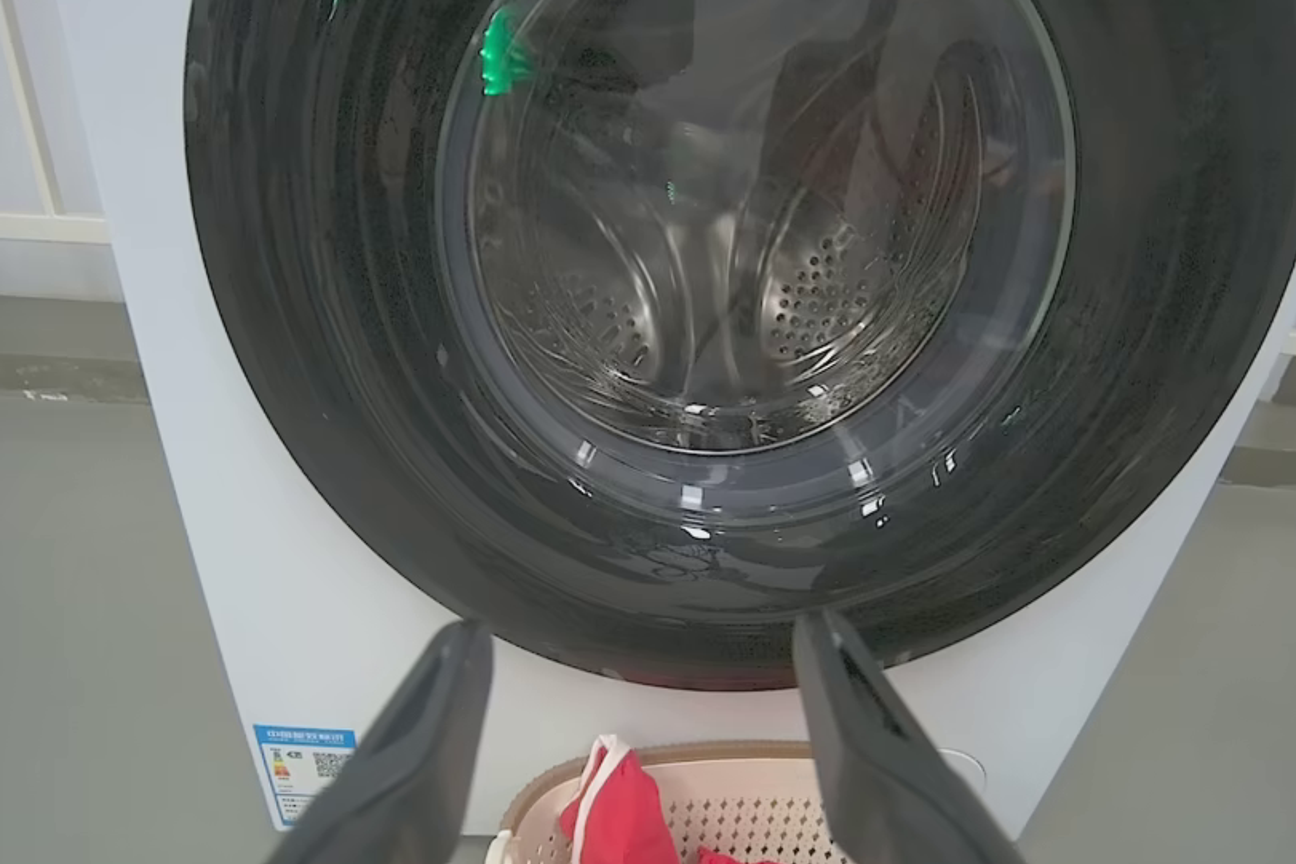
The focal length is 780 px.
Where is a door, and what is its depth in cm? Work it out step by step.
Pixel: (1162, 342)
Edges: (222, 316), (1272, 316)
Apparent span = 1272 - 222 = 1050 px
Physical span: about 45.2 cm
Distance = focal length * physical span / apparent span = 780 * 45.2 / 1050 = 33.6 cm
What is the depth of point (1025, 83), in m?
0.317
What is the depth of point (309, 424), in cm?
34.4
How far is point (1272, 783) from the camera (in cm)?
67.6
